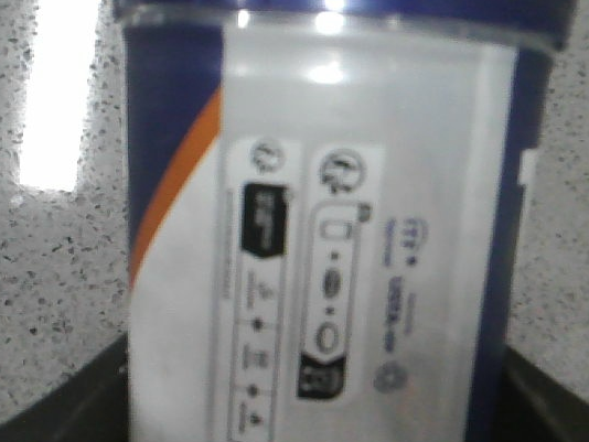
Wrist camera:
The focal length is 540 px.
Prompt: What's the camera depth reading for the spot at (x=244, y=252)?
Response: approx. 7.0 centimeters

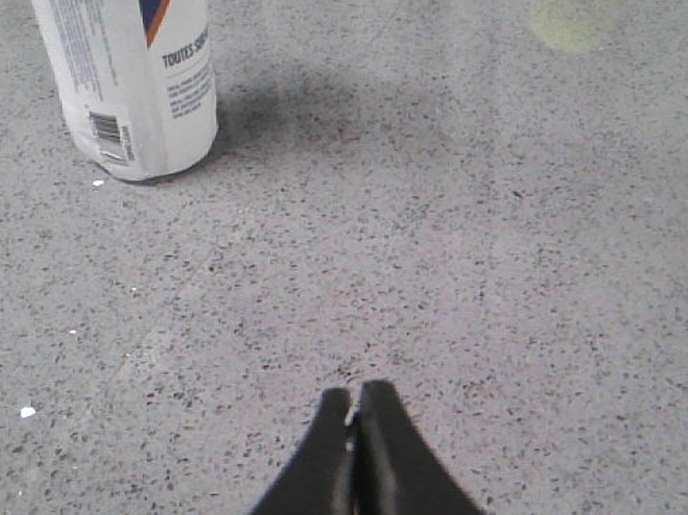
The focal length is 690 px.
Prompt: What's the camera depth reading for the spot at (x=527, y=3)?
Response: approx. 47.6 centimeters

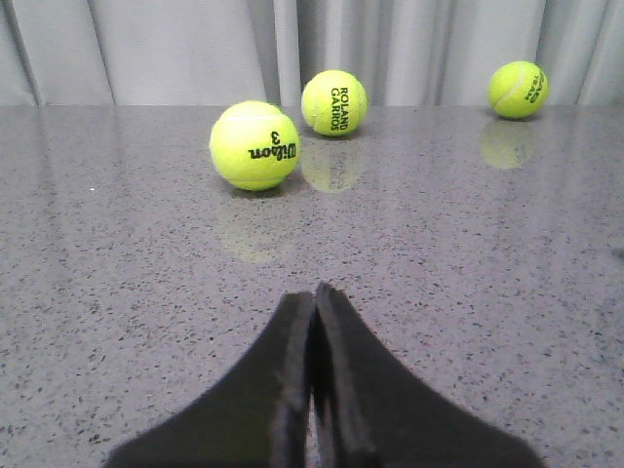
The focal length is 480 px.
Prompt: What's the camera depth reading for the spot at (x=360, y=289)?
Response: approx. 26.0 centimeters

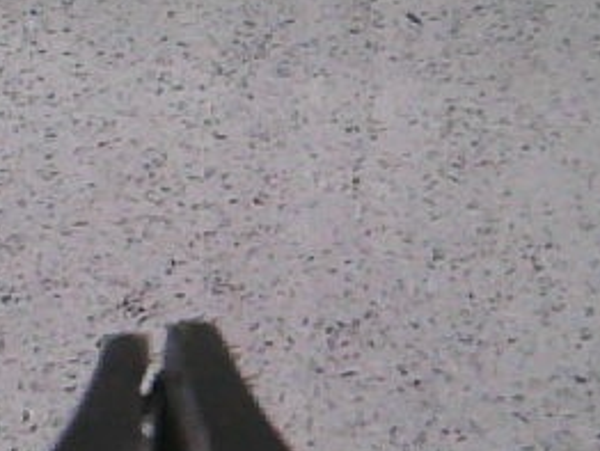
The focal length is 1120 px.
Prompt: What's the camera depth reading for the spot at (x=381, y=378)?
Response: approx. 26.6 centimeters

